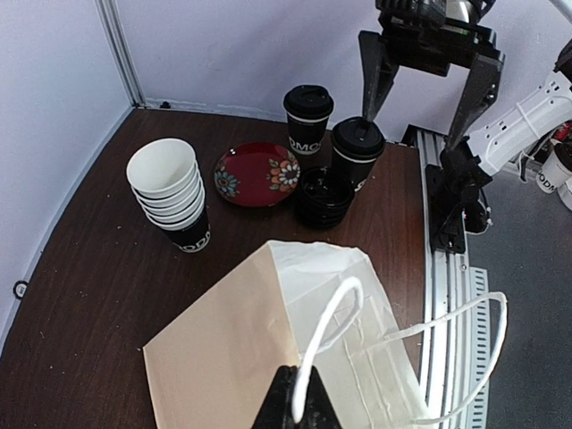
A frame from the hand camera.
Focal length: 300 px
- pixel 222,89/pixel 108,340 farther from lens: pixel 222,89
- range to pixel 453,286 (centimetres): 45
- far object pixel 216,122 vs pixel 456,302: pixel 216,122
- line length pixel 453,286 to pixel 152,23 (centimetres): 80
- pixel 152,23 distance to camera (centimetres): 52
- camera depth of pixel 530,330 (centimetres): 40
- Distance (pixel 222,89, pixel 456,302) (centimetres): 67
